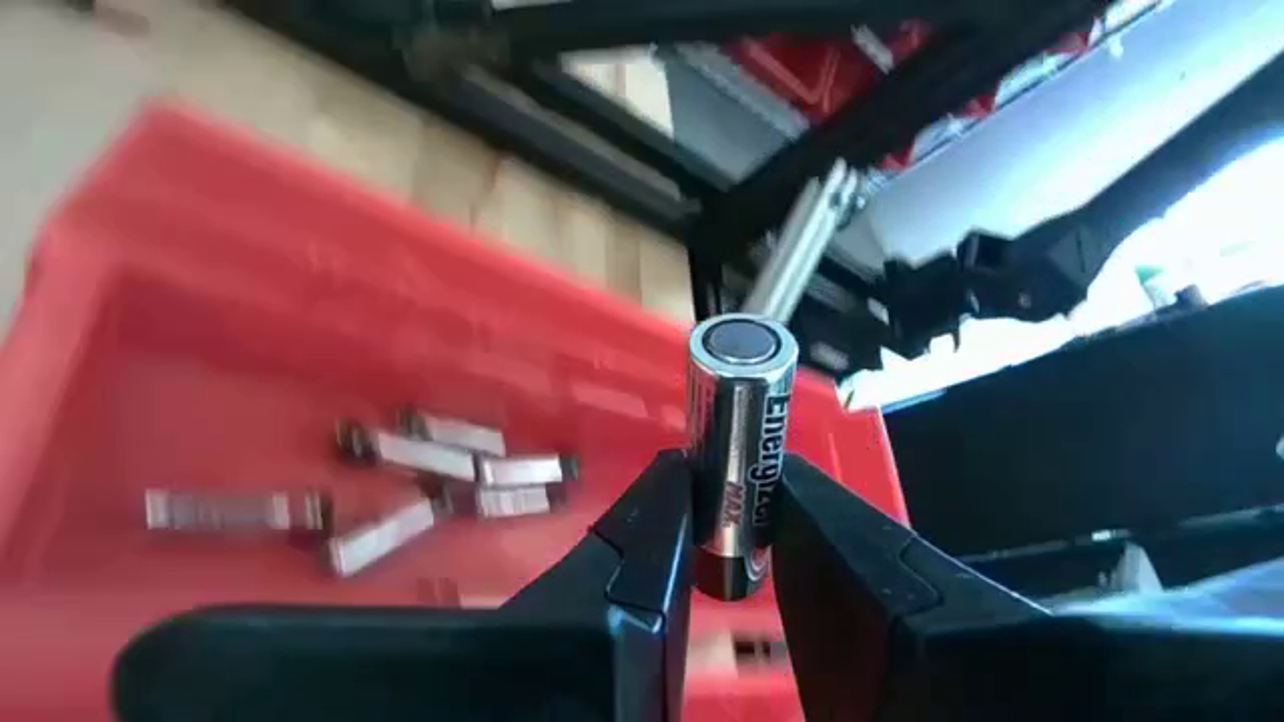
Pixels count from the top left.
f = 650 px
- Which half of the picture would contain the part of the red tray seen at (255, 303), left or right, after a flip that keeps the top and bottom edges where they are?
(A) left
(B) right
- (B)
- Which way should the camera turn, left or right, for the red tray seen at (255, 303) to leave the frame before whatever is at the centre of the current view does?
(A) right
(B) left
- (A)
